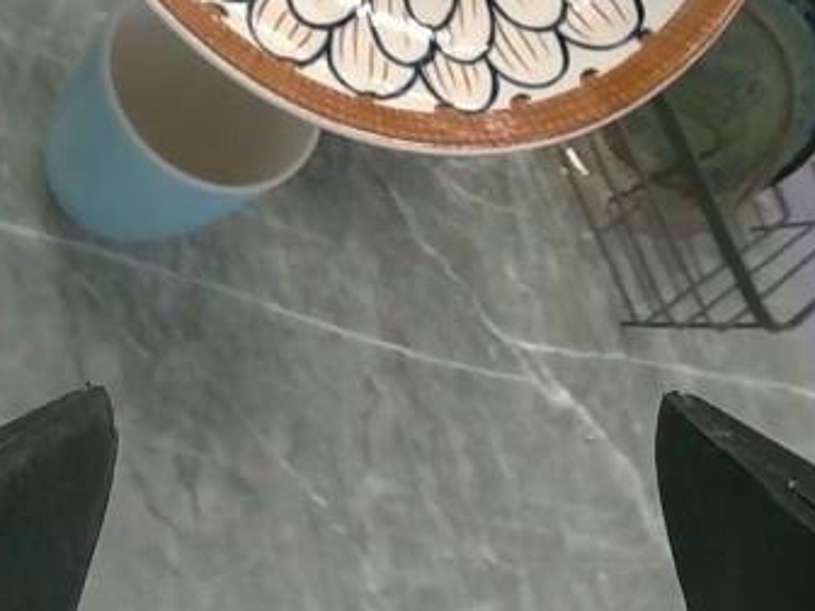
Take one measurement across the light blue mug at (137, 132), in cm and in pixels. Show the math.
Actual span ≈ 7.7 cm
Edges: (68, 83), (241, 207)
Apparent span = √((241 - 68)² + (207 - 83)²) = 213 px
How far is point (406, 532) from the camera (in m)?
0.460
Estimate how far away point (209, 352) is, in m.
0.419
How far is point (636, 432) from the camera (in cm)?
57.4
